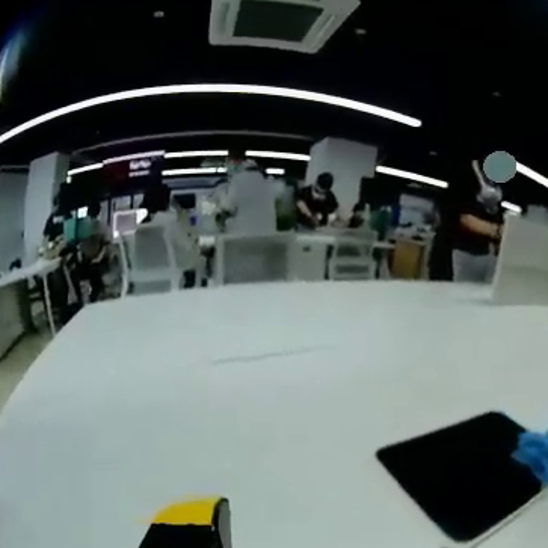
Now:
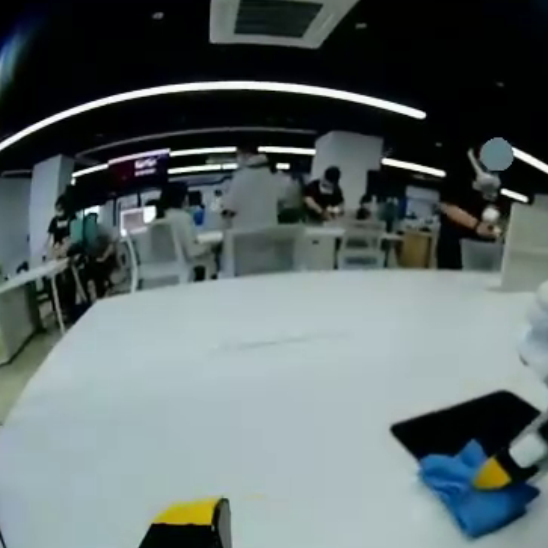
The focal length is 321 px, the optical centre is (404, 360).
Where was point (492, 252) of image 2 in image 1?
[485, 264]
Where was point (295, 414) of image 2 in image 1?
[281, 434]
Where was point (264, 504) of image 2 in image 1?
[250, 530]
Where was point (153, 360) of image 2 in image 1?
[139, 371]
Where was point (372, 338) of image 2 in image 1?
[361, 354]
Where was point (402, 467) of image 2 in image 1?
[390, 492]
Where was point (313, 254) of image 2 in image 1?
[304, 262]
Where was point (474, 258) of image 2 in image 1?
[466, 270]
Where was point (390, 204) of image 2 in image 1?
[383, 212]
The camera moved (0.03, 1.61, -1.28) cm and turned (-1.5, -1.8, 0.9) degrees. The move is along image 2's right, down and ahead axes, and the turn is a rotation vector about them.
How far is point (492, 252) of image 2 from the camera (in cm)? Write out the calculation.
Same point in image 1: (485, 264)
Lens distortion: too large to triangulate
Estimated depth ≈ 168.2 cm
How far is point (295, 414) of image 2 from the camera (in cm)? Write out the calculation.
Same point in image 1: (281, 434)
Lens distortion: too large to triangulate
Estimated depth ≈ 40.1 cm
